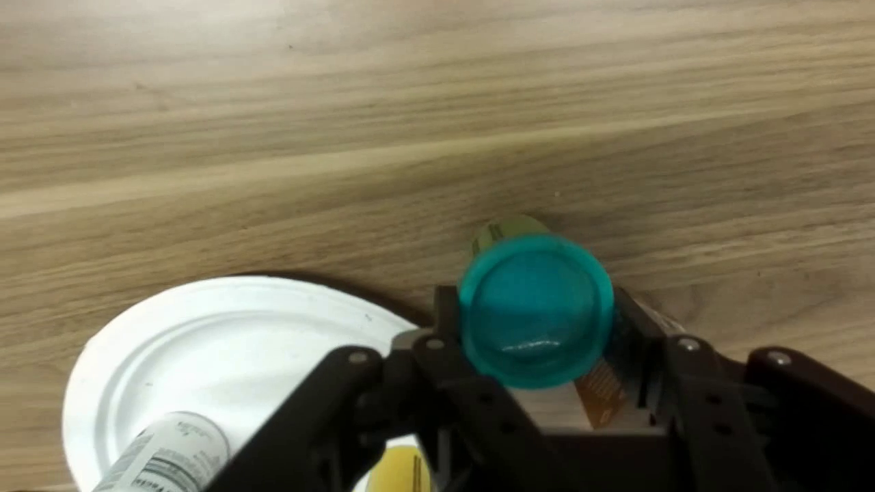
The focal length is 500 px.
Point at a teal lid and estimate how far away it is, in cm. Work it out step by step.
Location: (536, 342)
Opposite edges: (534, 232), (539, 389)
Size in pixels = √((539 − 534)² + (389 − 232)²) = 157 px
Physical size ≈ 5.1 cm
Distance from the camera = focal length × physical size / size in pixels = 500 × 5.1 / 157 = 16.2 cm
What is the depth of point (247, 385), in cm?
25.5
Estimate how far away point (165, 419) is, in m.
0.26
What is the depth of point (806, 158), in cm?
21.4
